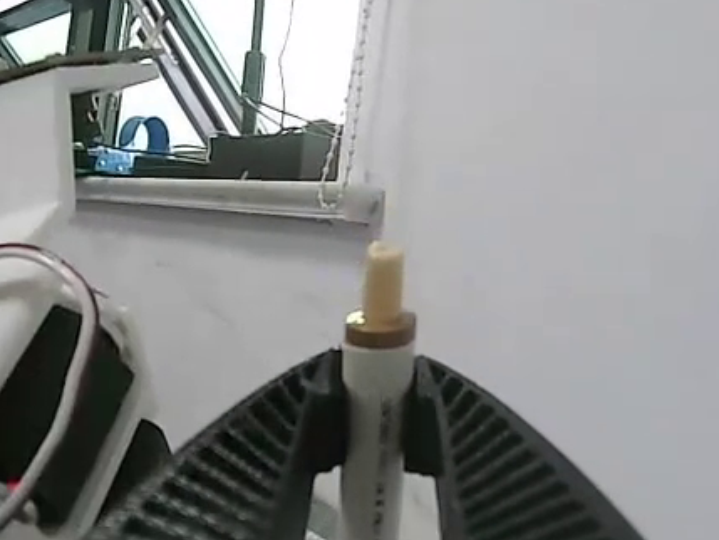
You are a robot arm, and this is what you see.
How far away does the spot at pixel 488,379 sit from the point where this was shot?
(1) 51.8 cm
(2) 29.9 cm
1

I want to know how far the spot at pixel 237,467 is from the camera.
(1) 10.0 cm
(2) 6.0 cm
1

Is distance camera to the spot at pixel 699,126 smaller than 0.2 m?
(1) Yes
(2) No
2

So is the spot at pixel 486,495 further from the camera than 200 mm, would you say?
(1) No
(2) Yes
1

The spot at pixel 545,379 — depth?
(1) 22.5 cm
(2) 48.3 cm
2

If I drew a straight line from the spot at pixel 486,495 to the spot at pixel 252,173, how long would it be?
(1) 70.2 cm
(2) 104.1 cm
1

